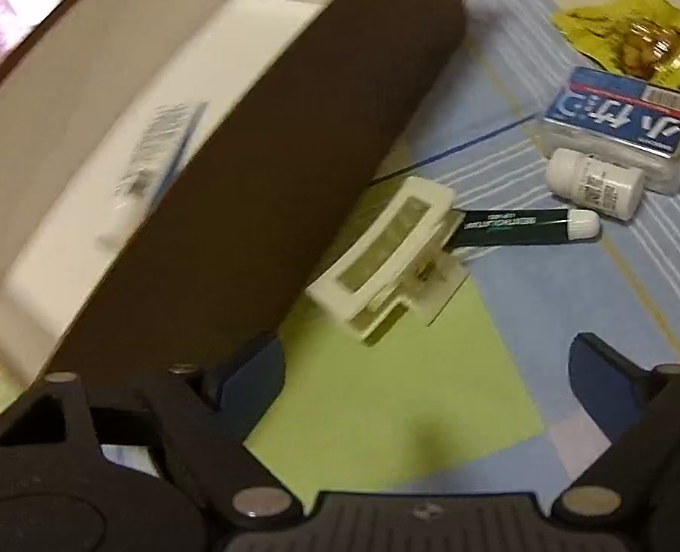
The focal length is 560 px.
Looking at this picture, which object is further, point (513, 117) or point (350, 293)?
point (513, 117)

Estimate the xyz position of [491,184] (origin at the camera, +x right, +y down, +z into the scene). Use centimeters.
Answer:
(8.2, -4.9, 29.3)

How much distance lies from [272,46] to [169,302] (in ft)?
0.874

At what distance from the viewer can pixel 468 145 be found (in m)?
0.312

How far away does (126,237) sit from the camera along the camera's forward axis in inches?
13.10

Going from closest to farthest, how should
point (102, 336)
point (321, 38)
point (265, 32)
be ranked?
1. point (102, 336)
2. point (321, 38)
3. point (265, 32)

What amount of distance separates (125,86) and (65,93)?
5.7 cm

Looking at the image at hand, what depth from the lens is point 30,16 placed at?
126.6 cm

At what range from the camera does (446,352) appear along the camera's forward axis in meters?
0.254

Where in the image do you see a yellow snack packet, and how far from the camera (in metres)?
[640,41], 0.285 metres

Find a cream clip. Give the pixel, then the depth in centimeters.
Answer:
[384, 263], 26.0 centimeters

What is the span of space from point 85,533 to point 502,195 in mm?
269

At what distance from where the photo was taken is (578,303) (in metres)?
0.242

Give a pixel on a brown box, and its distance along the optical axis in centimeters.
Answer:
(327, 86), 25.3 centimeters

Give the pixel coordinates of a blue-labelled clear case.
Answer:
(625, 124)

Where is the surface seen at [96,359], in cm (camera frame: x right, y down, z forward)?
(-9.2, 3.3, 19.5)

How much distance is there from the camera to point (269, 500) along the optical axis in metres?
0.067

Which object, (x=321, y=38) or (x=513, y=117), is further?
(x=513, y=117)

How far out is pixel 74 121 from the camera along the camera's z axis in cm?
38.8

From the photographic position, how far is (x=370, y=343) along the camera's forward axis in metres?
0.271

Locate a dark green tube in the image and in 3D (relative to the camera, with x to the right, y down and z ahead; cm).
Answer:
(519,226), at (8.7, -2.3, 26.3)

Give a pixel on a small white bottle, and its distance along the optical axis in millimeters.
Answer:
(595,184), 244 millimeters

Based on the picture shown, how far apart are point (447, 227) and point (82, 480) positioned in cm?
22.9
